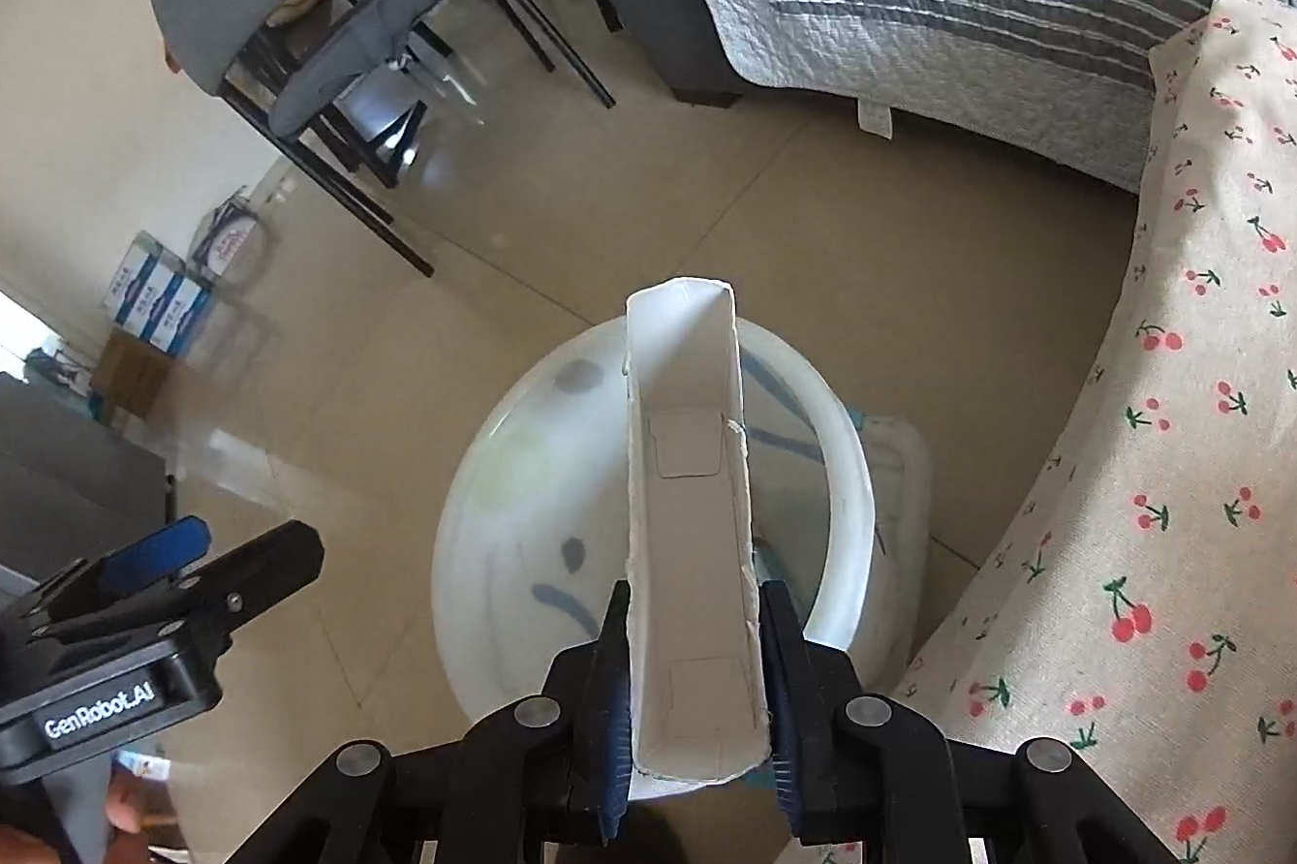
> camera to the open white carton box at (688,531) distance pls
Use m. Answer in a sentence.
Seen from the camera, the open white carton box at (688,531) lies at a depth of 0.109 metres.
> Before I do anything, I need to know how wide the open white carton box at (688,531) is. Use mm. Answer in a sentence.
Side to side, the width of the open white carton box at (688,531) is about 23 millimetres.
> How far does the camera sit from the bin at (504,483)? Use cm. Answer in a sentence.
The estimated depth of the bin at (504,483) from the camera is 26.9 centimetres.
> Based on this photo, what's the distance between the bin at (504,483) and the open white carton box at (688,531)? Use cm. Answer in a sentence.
The bin at (504,483) and the open white carton box at (688,531) are 18.4 centimetres apart.
